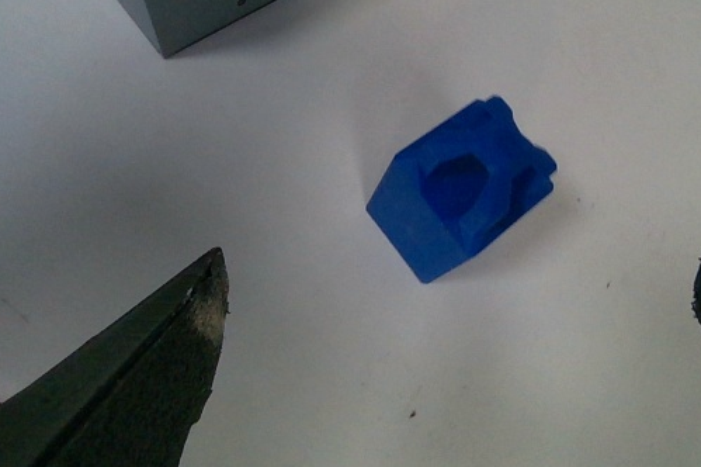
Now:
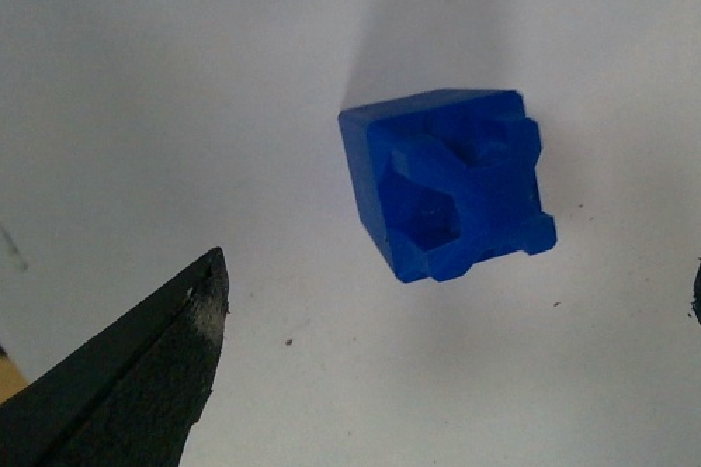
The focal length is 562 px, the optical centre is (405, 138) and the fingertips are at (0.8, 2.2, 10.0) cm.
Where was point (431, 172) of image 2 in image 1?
[452, 146]
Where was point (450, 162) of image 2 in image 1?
[462, 134]
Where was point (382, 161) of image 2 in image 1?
[416, 174]
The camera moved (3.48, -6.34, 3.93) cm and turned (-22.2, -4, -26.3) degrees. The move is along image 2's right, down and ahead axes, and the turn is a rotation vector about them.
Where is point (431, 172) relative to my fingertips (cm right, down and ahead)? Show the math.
Same point in image 1: (452, 146)
Lens distortion: small
Without the rotation = (452, 146) rotated by (22.2, 4, 26.3) degrees = (538, -43)
Shift in y = -43 − 172 = -215 px
Pixels from centre = -43 − 138 = -181 px
Depth = (focal length × move down − pixels from centre × move ahead) ÷ shift = (562 × (-6.34) − (-181) × 3.93) ÷ (-215) = (-3563.08 − (-711.33)) ÷ (-215) = -2851.75 ÷ (-215) = 13.3 cm
Right of the camera = (x − centre x) × depth ÷ focal length = (431 − 405) × 13.3 ÷ 562 = 0.6 cm
Down from the camera = (y − centre y) × depth ÷ focal length = (172 − 138) × 13.3 ÷ 562 = 0.8 cm
Offset = (right, down, depth) − fingertips = (0.6, 0.8, 13.3) − (0.8, 2.2, 10.0) = (-0.2, -1.4, 3.3) cm
Between the fingers? no
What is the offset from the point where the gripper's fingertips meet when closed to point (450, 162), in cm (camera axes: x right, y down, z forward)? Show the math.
Same point in image 1: (462, 134)
Lens distortion: small
Without the rotation = (462, 134) rotated by (22.2, 4, 26.3) degrees = (554, -50)
Shift in y = -50 − 162 = -212 px
Pixels from centre = -50 − 138 = -188 px
Depth = (focal length × move down − pixels from centre × move ahead) ÷ shift = (562 × (-6.34) − (-188) × 3.93) ÷ (-212) = (-3563.08 − (-738.84)) ÷ (-212) = -2824.24 ÷ (-212) = 13.3 cm
Right of the camera = (x − centre x) × depth ÷ focal length = (450 − 405) × 13.3 ÷ 562 = 1.1 cm
Down from the camera = (y − centre y) × depth ÷ focal length = (162 − 138) × 13.3 ÷ 562 = 0.6 cm
Offset = (right, down, depth) − fingertips = (1.1, 0.6, 13.3) − (0.8, 2.2, 10.0) = (0.3, -1.6, 3.3) cm
Between the fingers? no
